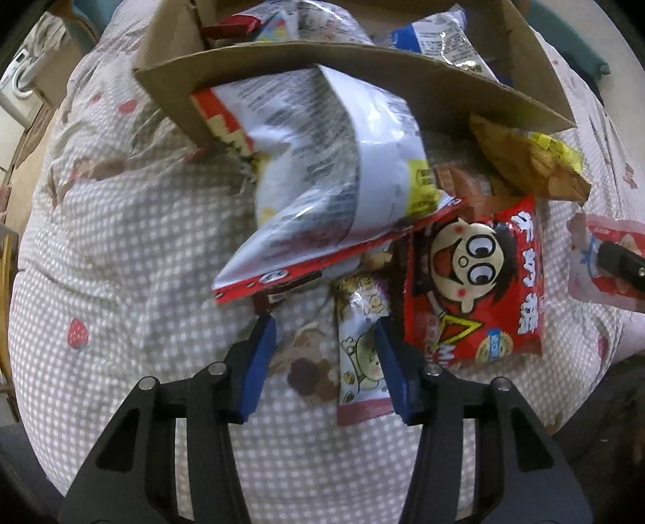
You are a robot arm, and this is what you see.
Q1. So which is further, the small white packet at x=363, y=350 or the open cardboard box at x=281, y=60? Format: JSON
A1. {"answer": "small white packet"}

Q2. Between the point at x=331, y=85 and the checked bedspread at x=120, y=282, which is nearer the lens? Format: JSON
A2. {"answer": "point at x=331, y=85"}

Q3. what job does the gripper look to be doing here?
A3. Sorting snack packets, probably into or out of a box

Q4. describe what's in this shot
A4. A black two-jaw gripper with blue tips is over a checked cloth with strawberry prints, where colorful snack packets lie in front of an open cardboard box that holds more of them.

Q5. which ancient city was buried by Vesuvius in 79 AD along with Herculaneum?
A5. Pompeii

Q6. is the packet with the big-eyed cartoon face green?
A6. No, that packet is red

